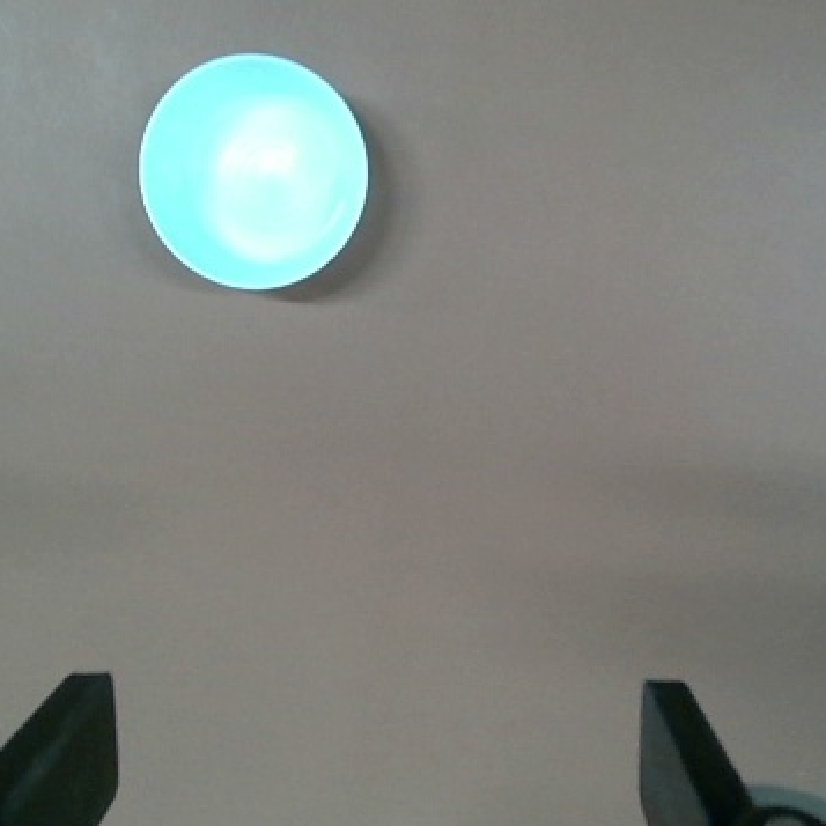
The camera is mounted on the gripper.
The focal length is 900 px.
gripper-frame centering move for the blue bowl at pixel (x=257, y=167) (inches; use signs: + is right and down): [-3.6, -5.3]
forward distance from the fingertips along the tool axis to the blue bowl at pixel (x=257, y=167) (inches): 14.0
